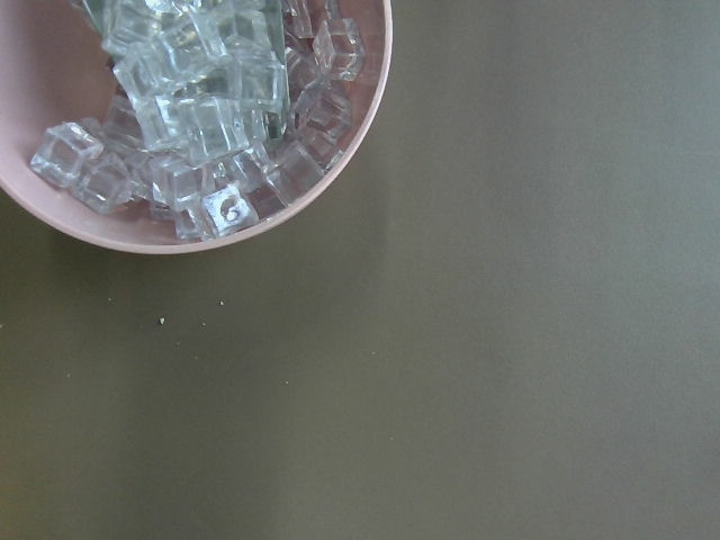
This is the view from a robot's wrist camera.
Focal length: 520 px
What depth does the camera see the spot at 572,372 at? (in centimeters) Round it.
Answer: It's 31 centimeters away.
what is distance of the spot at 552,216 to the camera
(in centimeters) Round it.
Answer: Looks like 32 centimeters.
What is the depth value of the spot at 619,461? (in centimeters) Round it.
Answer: About 31 centimeters from the camera.
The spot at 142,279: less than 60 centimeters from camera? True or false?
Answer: True
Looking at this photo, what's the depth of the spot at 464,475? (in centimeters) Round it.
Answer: 31 centimeters or so.
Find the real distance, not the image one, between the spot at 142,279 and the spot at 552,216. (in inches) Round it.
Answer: Somewhere around 10 inches.
